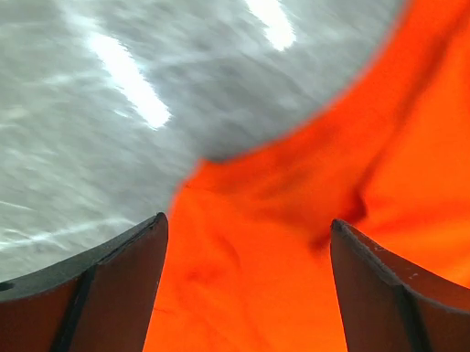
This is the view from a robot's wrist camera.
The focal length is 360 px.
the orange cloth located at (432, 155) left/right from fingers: 0.12 metres right
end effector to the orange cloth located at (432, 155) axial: 0.09 metres
